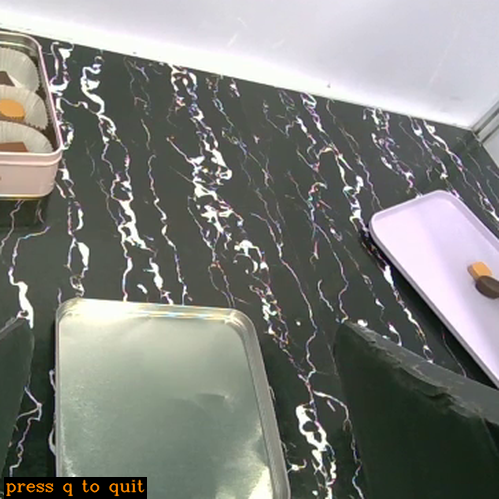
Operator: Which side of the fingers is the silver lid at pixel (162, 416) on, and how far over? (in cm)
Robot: Should be 2.1 centimeters left.
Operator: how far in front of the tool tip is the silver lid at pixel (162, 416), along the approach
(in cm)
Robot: That'd be 10.9 centimeters.
